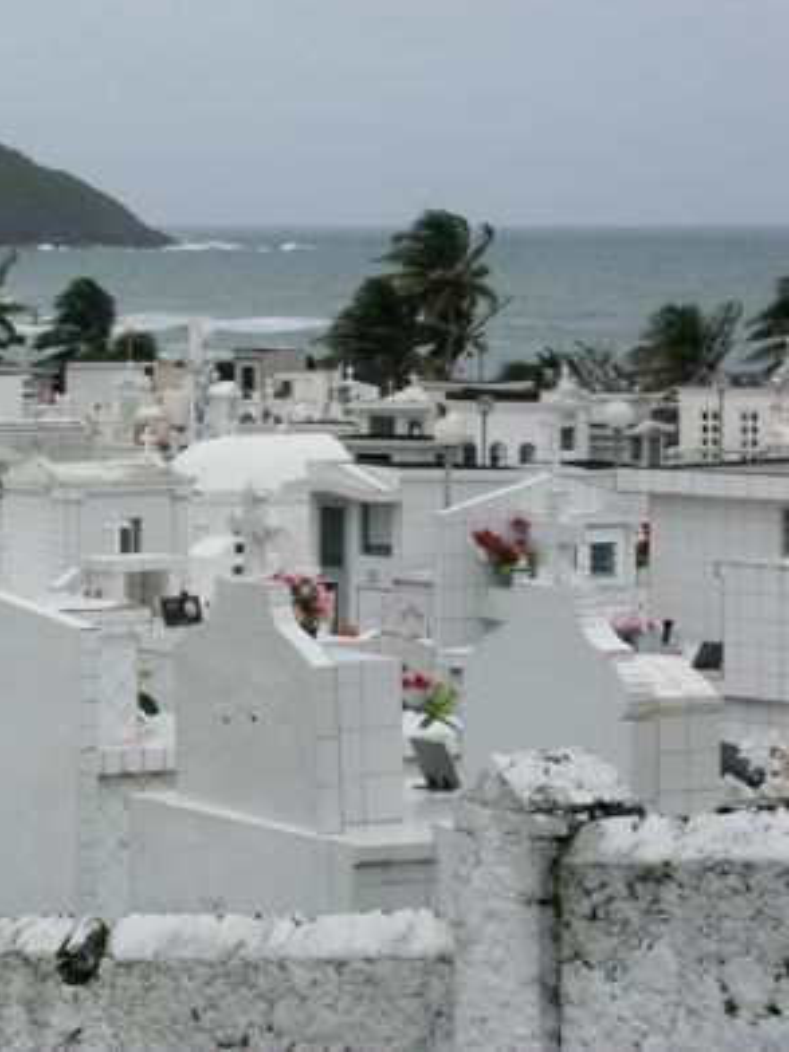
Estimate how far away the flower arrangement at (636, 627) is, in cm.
2062.5
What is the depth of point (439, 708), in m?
17.31
